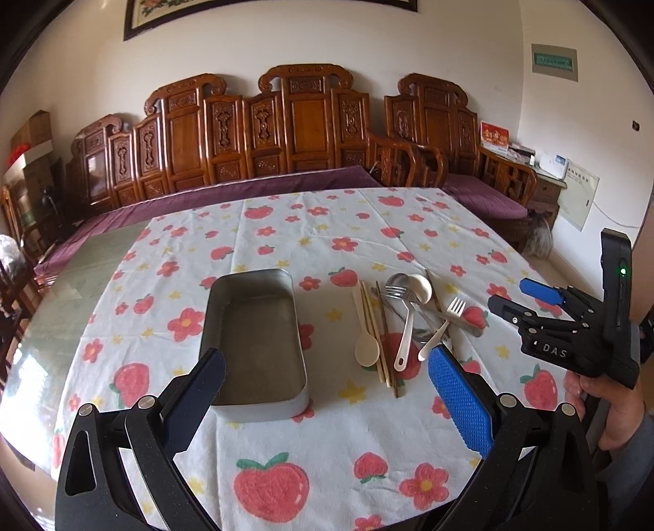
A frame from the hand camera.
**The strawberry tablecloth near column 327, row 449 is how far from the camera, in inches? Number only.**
8.8

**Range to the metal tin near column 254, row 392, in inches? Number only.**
10.8

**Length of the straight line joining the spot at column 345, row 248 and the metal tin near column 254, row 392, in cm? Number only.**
33.4

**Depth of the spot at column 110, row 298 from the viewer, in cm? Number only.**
39.2

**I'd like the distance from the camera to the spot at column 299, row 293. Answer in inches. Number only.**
16.2

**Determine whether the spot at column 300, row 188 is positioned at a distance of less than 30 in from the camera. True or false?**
False.

